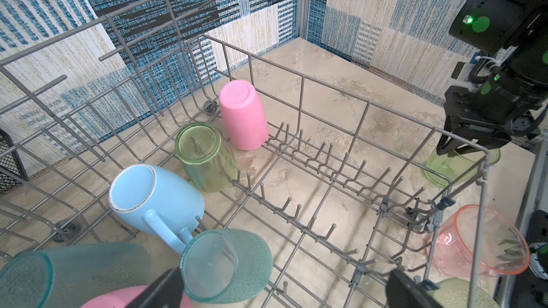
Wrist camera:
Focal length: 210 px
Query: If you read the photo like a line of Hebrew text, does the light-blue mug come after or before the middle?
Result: after
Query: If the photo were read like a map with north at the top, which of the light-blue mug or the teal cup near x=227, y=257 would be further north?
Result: the light-blue mug
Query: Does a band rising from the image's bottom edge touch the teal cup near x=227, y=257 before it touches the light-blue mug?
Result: yes
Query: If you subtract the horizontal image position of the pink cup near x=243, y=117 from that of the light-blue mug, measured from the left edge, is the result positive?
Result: no
